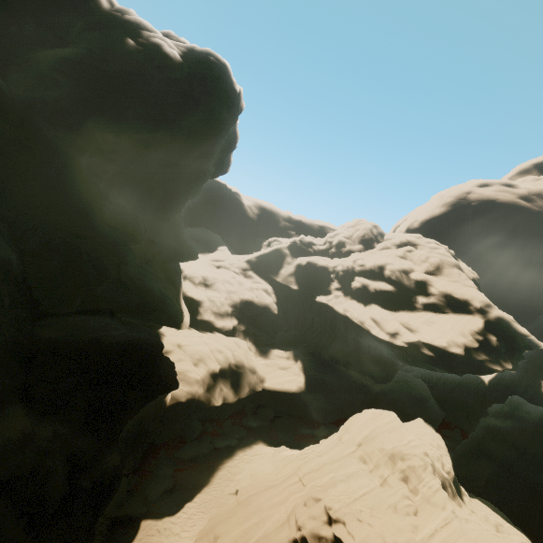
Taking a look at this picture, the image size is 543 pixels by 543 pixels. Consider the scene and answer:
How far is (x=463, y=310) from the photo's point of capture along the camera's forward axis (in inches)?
1159

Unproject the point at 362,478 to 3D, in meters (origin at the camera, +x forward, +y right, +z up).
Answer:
(15.08, 4.67, -10.67)

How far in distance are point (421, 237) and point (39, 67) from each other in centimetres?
4330

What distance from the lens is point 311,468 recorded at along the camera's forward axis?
639 inches

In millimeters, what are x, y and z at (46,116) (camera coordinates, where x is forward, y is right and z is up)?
(17754, -13020, 8966)

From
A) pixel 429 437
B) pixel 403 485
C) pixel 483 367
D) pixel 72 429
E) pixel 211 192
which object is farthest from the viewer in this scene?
pixel 211 192

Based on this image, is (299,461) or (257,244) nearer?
(299,461)

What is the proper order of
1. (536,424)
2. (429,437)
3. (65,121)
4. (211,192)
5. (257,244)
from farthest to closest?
(257,244)
(211,192)
(536,424)
(429,437)
(65,121)

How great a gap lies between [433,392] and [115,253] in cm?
4924

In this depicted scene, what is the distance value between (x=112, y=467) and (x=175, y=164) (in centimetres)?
2052

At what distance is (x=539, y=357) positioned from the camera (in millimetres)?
48969

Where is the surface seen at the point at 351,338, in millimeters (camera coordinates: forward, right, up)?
(35231, 9581, -8022)

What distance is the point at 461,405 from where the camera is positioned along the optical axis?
4451 centimetres

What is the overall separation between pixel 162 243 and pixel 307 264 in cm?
2607

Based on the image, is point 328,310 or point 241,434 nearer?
point 241,434

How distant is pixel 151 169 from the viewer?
2310 cm

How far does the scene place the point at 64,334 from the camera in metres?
14.1

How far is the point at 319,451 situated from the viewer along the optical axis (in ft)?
63.2

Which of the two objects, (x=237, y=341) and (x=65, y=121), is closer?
(x=65, y=121)

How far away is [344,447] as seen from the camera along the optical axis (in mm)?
17556

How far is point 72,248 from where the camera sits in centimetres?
1665

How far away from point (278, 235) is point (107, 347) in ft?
207

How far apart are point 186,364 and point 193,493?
892 centimetres
